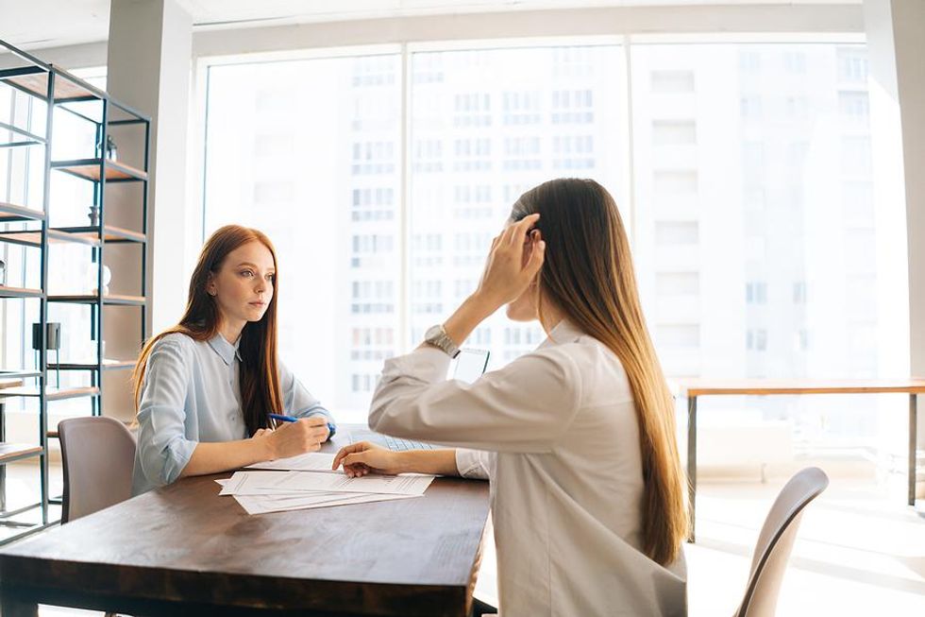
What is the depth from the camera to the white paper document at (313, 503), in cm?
99.4
